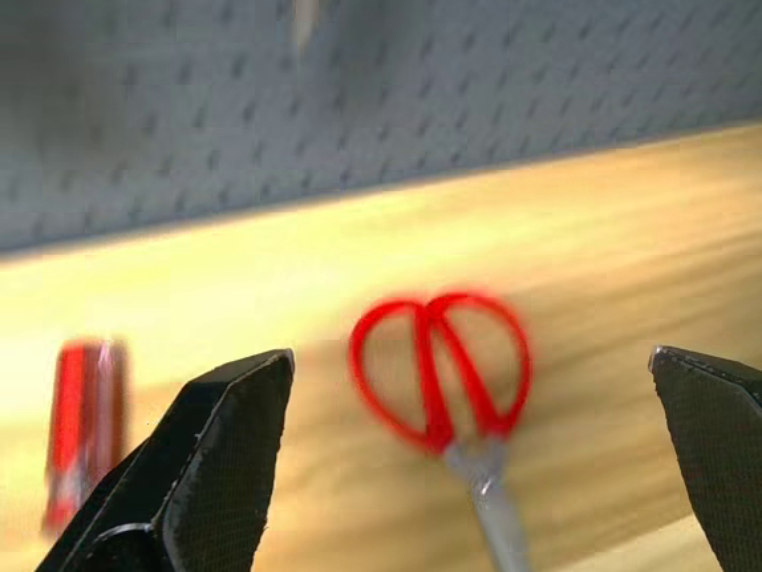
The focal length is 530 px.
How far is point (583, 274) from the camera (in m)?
0.30
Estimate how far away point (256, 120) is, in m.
0.29
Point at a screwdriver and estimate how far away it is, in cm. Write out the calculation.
Pixel: (81, 412)
Endpoints: (50, 435), (124, 441)
Size in the image = √((124 - 50)² + (441 - 435)²) = 74 px
Real size ≈ 3.1 cm
Depth = focal length · real size / size in the image = 530 · 3.1 / 74 = 22.2 cm
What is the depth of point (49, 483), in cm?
21.5
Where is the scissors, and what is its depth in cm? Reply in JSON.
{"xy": [432, 396], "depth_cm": 24.4}
